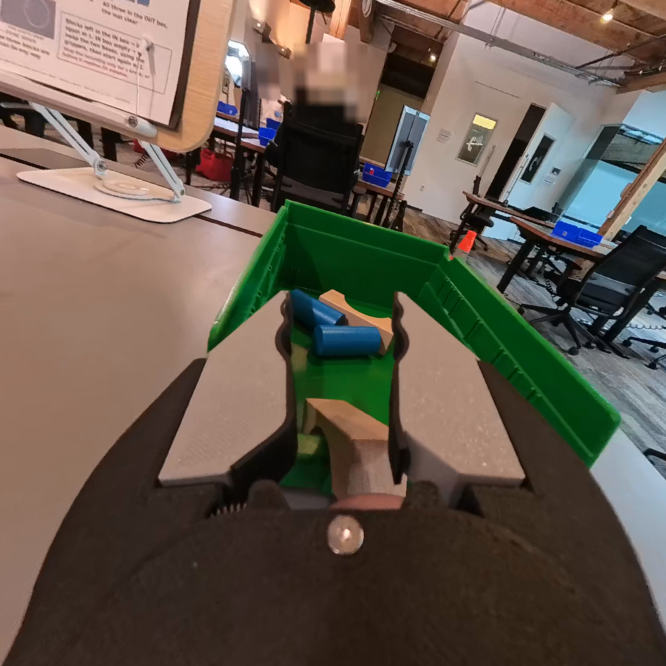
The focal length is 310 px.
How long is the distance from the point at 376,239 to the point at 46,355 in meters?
0.325

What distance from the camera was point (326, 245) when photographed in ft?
1.242

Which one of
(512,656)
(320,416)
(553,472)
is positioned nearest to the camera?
(512,656)

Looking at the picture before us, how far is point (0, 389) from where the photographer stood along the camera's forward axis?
0.633 feet

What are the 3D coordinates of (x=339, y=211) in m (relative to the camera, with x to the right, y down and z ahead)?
(0.045, -0.787, 1.941)

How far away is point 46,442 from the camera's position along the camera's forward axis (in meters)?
0.176

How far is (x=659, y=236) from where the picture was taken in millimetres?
1983

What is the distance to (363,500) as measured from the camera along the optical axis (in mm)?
137

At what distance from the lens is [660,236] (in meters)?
1.985

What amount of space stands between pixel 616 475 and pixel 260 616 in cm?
36.3

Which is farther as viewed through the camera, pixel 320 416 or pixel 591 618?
pixel 320 416

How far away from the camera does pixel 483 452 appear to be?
0.067m

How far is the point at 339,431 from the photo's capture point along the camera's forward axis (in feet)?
0.493

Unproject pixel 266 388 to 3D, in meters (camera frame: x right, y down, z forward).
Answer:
(-0.018, 0.014, 0.083)

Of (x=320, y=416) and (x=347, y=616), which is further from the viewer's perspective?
(x=320, y=416)

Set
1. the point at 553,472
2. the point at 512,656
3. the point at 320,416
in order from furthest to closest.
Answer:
1. the point at 320,416
2. the point at 553,472
3. the point at 512,656

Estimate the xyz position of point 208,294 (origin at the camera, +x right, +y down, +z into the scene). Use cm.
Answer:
(-13.5, -4.4, 33.8)

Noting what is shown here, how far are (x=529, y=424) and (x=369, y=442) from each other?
0.269 feet

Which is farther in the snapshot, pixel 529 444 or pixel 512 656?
pixel 529 444

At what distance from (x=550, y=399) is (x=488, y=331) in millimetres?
85

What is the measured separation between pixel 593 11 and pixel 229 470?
7269 millimetres

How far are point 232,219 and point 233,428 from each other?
0.559 m

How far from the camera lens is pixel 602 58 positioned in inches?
173.18
